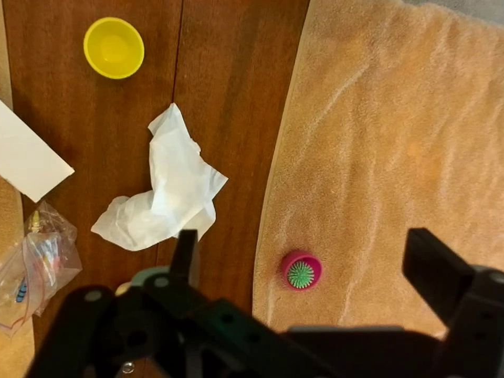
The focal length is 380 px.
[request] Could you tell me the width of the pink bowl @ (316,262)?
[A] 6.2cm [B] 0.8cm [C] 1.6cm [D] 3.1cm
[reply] A
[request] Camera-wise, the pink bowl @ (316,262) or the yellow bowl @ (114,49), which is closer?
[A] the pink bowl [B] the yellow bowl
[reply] B
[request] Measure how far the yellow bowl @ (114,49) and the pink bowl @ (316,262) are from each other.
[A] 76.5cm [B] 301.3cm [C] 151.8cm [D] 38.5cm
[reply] D
